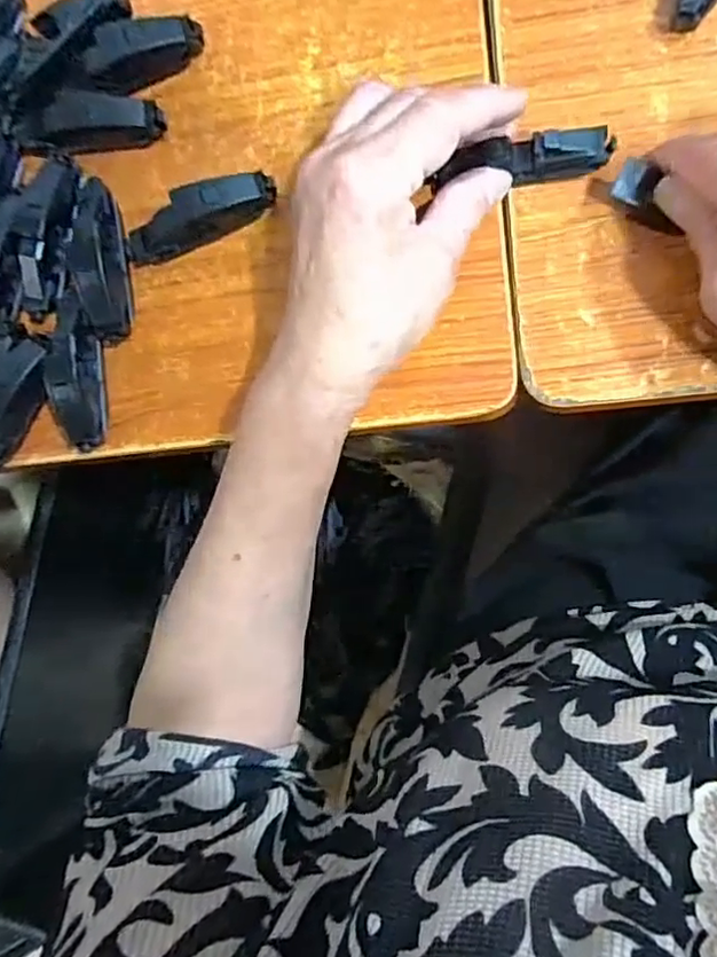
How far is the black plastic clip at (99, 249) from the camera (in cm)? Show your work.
Edge pixels: (85, 176), (108, 343)
Actual size ≈ 8.5 cm
Size in pixels = √((108 − 85)² + (343 − 176)²) = 169 px
Focal length ≈ 670 px
Distance = focal length × actual size / size in pixels = 670 × 8.5 / 169 = 33.7 cm
